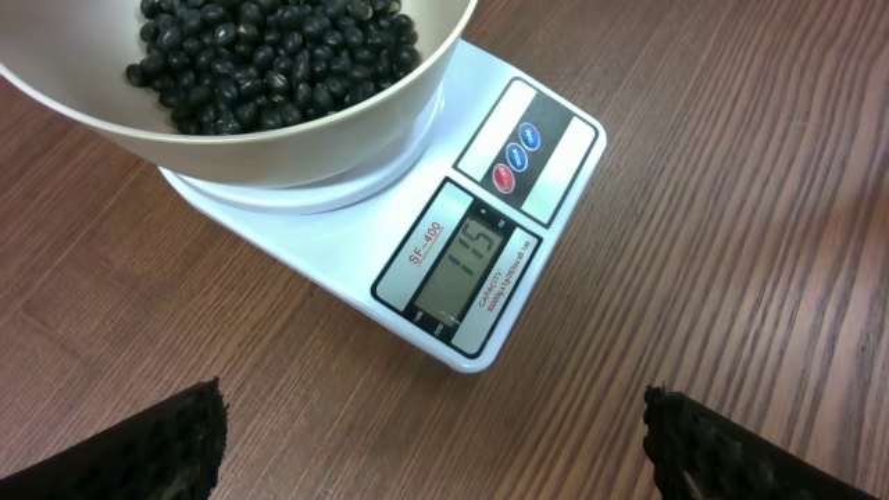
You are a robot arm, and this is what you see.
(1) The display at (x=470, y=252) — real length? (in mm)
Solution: 50 mm
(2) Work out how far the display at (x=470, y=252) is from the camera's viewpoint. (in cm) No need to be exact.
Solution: 21 cm
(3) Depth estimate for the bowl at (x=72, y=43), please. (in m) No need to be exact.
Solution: 0.17 m
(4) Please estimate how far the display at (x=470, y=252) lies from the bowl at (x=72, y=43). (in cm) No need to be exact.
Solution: 18 cm
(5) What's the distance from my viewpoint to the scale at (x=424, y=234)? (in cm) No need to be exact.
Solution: 21 cm
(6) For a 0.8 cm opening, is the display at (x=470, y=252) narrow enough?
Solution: no
